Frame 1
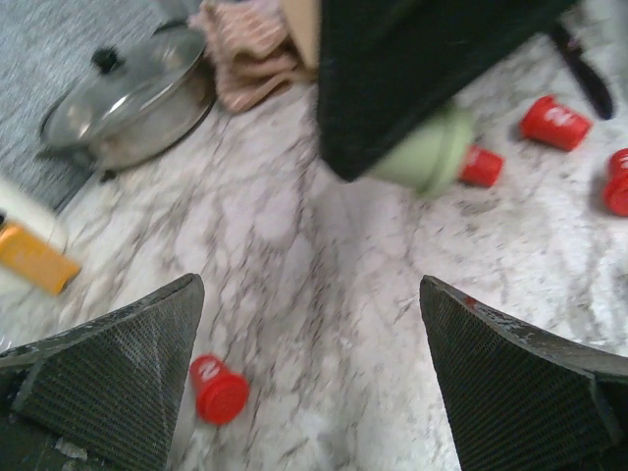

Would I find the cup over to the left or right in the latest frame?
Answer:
right
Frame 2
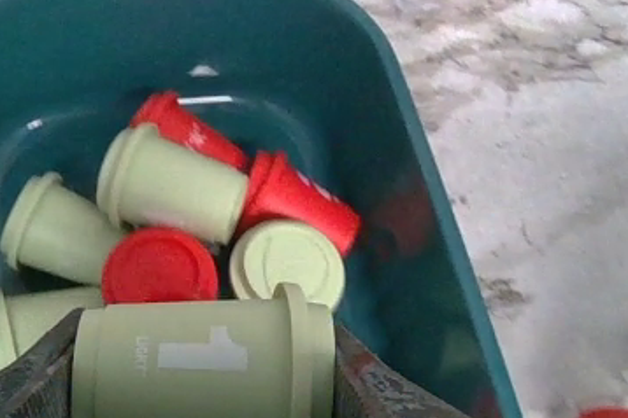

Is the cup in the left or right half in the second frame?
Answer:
left
